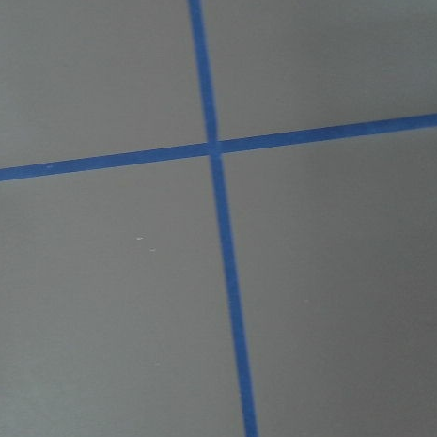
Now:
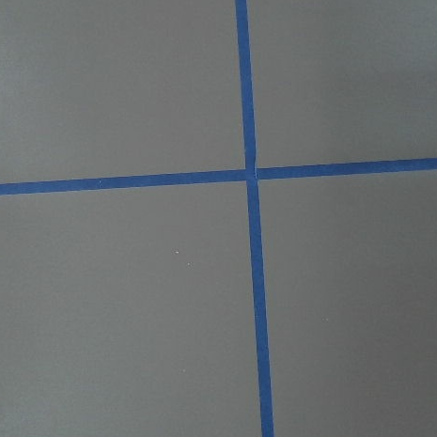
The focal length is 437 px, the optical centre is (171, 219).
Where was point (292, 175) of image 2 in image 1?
[259, 145]
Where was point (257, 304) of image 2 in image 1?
[229, 289]
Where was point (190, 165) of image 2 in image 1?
[146, 143]
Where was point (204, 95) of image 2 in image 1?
[156, 63]
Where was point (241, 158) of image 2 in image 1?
[202, 131]
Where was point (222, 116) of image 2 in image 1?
[178, 85]
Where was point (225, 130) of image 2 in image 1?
[182, 101]
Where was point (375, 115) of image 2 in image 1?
[346, 72]
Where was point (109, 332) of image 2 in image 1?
[73, 329]
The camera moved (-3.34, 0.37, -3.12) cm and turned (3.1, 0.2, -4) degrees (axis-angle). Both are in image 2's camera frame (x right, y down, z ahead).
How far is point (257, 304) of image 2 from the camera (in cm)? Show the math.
In image 1: (229, 289)
Lens distortion: small
With the camera's turn undone = (229, 289) rotated by (-3.1, -0.2, 4) degrees = (222, 317)
Disparity in x = 222 - 257 = -35 px
Pixels from centre = 222 - 171 = 51 px
Depth = (focal length * move right - pixels from centre * move ahead) / disparity = (437 * (-3.34) - 51 * (-3.12)) / (-35) = (-1459.58 - (-159.12)) / (-35) = -1300.46 / (-35) = 37.2 cm
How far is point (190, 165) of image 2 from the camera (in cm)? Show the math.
In image 1: (146, 143)
Lens distortion: small
With the camera's turn undone = (146, 143) rotated by (-3.1, -0.2, 4) degrees = (149, 166)
Disparity in x = 149 - 190 = -41 px
Pixels from centre = 149 - 171 = -22 px
Depth = (focal length * move right - pixels from centre * move ahead) / disparity = (437 * (-3.34) - (-22) * (-3.12)) / (-41) = (-1459.58 - 68.64) / (-41) = -1528.22 / (-41) = 37.3 cm
